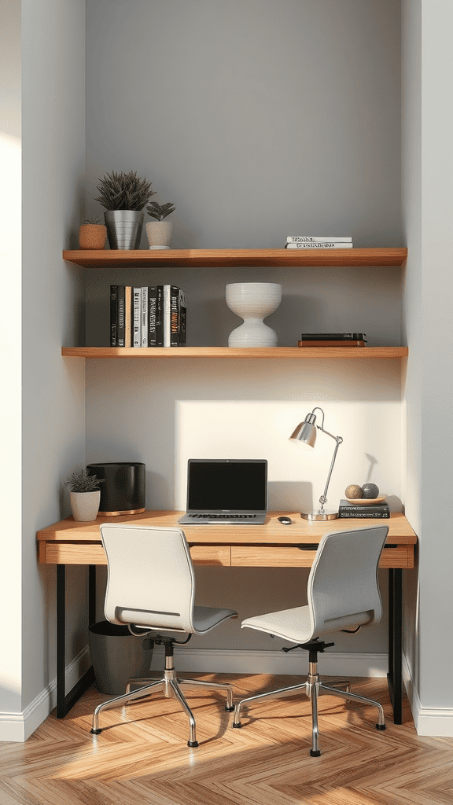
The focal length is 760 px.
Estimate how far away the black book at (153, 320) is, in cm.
335.7
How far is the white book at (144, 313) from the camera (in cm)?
335.9
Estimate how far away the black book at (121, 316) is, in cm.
336.5
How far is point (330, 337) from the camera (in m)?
3.27
